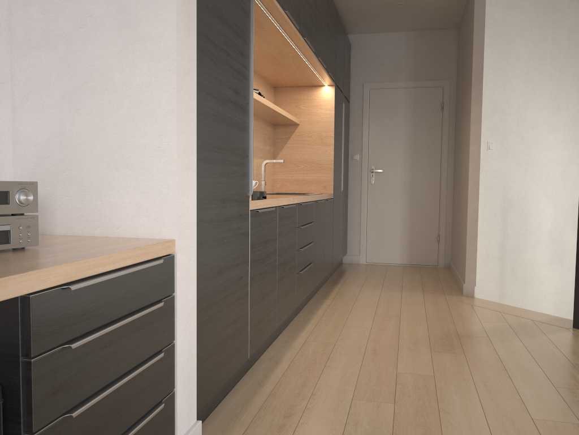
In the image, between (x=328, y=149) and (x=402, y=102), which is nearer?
(x=328, y=149)

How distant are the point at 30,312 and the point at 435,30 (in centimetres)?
566

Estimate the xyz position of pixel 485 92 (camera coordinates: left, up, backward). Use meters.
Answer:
(-1.61, 1.03, -4.13)

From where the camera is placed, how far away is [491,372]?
2513 mm

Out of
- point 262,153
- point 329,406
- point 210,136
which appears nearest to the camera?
point 210,136

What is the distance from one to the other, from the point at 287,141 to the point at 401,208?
5.81 feet

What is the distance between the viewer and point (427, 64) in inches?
225

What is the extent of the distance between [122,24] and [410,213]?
4.74 meters

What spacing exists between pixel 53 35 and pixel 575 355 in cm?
295

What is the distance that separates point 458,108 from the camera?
5.30 m

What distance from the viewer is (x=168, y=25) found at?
1.54m

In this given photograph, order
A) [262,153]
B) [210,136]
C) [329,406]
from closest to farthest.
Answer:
[210,136], [329,406], [262,153]

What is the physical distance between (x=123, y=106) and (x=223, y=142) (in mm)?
457

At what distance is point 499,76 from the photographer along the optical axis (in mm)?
4218

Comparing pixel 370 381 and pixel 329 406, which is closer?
pixel 329 406

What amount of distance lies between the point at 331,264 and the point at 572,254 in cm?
240

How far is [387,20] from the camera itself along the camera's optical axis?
536 cm

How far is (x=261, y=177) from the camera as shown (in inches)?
169

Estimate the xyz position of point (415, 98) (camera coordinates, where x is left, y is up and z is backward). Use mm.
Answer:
(-1454, 1369, -5769)

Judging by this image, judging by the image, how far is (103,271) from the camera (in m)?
1.20

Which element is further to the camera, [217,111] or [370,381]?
[370,381]

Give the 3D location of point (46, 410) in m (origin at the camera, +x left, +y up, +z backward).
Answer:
(0.50, -0.39, -1.02)

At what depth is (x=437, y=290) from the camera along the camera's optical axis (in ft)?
14.7
